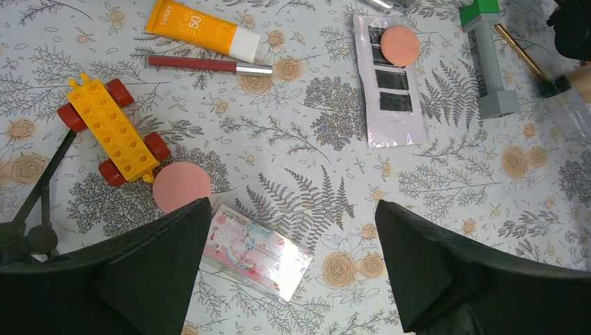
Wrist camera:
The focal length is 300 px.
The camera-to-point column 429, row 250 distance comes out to 9.3 cm.
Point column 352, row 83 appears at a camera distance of 36.6 cm.
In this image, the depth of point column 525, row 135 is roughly 41.8 cm.
